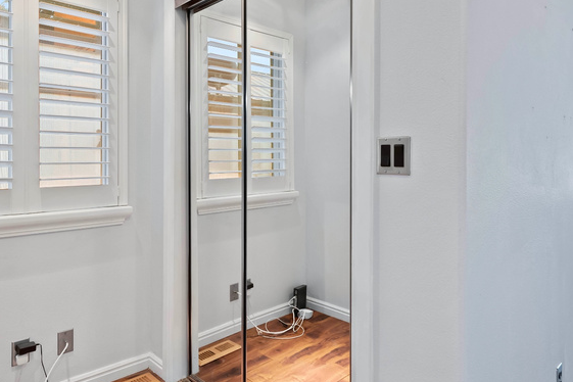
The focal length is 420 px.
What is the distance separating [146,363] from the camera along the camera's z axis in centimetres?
254

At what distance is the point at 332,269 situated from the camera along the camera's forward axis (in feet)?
5.22

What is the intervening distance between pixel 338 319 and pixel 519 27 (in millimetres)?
1193

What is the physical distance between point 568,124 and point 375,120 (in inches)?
43.0

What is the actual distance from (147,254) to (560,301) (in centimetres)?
209

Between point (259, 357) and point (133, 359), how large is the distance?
0.90 metres

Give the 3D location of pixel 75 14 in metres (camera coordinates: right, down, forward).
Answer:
(-1.08, -0.91, 2.17)

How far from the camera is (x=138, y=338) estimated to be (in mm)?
2509

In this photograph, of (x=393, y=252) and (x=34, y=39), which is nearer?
(x=393, y=252)

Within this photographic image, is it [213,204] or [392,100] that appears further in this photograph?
[213,204]

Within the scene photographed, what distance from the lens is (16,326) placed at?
6.85ft

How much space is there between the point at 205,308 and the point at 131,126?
43.3 inches

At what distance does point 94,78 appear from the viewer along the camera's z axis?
2248mm

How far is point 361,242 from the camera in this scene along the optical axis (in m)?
1.33

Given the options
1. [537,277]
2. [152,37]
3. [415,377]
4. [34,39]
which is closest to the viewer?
[415,377]

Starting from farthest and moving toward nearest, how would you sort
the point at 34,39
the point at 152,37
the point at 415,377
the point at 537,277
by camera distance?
the point at 152,37, the point at 34,39, the point at 537,277, the point at 415,377

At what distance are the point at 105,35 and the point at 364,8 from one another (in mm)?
1600

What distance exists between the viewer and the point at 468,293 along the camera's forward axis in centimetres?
114

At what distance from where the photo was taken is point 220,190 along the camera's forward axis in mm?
2183

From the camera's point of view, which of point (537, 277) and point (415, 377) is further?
point (537, 277)

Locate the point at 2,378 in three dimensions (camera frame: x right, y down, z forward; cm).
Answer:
(-132, 87, 207)

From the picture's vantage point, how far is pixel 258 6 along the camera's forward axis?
183 centimetres

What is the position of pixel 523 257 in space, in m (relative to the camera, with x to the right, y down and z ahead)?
(0.81, 0.23, 1.43)
